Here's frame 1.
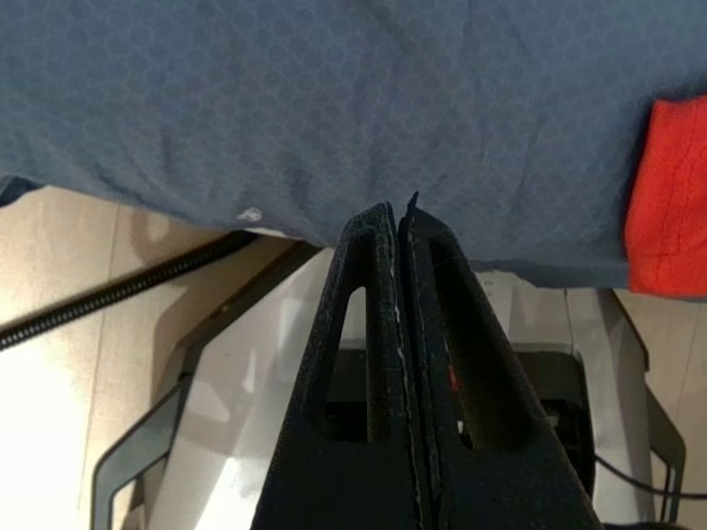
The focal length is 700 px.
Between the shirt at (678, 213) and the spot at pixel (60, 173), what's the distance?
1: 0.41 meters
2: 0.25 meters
2
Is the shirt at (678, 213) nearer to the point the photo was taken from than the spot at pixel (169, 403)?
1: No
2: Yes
2
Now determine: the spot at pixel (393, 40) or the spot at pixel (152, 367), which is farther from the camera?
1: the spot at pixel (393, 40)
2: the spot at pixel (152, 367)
2
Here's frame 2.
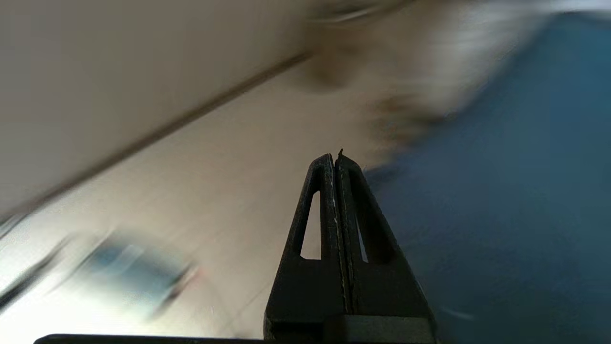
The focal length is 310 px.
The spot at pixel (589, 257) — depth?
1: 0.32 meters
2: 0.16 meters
1
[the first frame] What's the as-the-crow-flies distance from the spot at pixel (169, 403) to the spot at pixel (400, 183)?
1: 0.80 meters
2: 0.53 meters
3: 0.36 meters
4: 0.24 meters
3
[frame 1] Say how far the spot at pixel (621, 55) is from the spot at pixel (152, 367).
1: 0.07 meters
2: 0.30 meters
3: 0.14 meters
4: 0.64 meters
4
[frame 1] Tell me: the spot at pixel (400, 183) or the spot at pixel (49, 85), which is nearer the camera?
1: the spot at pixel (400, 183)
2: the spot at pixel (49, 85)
2
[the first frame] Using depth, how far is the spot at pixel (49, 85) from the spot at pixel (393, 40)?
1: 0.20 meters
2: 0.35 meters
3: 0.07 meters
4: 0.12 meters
4
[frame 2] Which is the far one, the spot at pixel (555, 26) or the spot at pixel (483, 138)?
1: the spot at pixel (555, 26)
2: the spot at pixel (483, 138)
1
